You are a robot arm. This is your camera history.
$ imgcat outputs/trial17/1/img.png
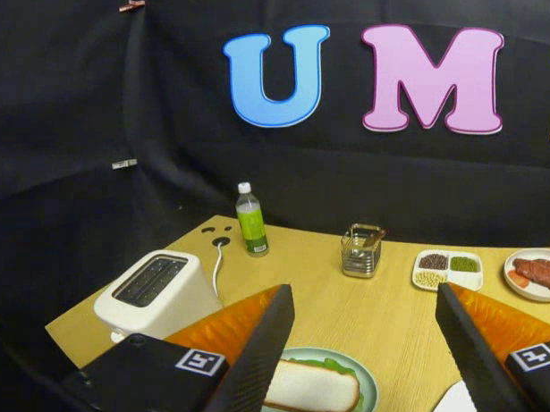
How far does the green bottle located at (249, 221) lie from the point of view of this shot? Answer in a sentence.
The depth at the green bottle located at (249, 221) is 0.705 m.
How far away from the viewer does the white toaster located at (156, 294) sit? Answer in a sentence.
The estimated depth of the white toaster located at (156, 294) from the camera is 0.387 m.
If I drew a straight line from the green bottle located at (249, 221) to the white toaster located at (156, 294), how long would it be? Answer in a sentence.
The white toaster located at (156, 294) lies at a distance from the green bottle located at (249, 221) of about 0.356 m.
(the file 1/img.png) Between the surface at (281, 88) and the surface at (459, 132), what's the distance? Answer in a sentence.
A straight line from the surface at (281, 88) to the surface at (459, 132) would be 0.478 m long.
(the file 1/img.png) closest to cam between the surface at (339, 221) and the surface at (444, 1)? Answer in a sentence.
Comparing the surface at (339, 221) and the surface at (444, 1), the smaller distance from the camera belongs to the surface at (444, 1).
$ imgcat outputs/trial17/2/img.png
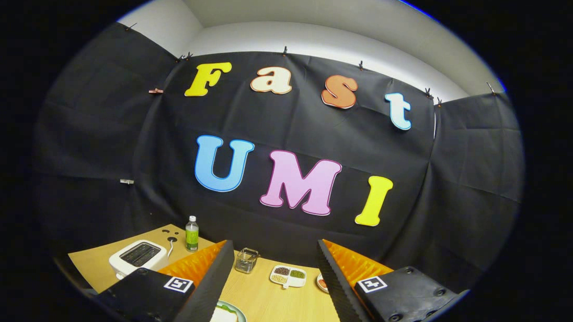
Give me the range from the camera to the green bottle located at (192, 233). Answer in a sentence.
The camera sees the green bottle located at (192, 233) at a depth of 0.597 m.
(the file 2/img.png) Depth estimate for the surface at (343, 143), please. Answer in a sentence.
The depth of the surface at (343, 143) is 0.799 m.
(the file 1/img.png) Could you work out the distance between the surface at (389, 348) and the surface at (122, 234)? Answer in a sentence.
The surface at (122, 234) lies at a distance from the surface at (389, 348) of about 0.988 m.
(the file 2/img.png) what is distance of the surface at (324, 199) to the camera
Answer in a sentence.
Along the camera's viewing axis, the surface at (324, 199) is 0.768 m out.
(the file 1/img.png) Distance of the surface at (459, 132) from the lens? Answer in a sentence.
The distance from the camera to the surface at (459, 132) is 0.557 m.
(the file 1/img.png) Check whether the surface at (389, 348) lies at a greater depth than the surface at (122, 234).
no
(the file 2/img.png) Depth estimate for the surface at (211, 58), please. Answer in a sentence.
The surface at (211, 58) appears at a camera distance of 0.945 m.
